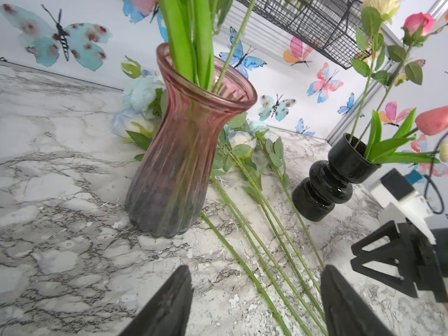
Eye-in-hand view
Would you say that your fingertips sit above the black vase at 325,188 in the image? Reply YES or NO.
NO
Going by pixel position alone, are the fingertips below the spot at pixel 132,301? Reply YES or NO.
NO
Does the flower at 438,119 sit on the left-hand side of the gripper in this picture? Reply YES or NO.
NO
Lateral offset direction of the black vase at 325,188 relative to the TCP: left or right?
Right
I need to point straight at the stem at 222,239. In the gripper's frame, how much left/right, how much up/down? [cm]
Left: 4.7cm and down: 16.5cm
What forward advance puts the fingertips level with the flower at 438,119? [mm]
188mm
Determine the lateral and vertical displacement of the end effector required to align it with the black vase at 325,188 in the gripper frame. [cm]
Right: 15.0cm and down: 15.5cm
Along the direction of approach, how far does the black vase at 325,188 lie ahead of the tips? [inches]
11.2in
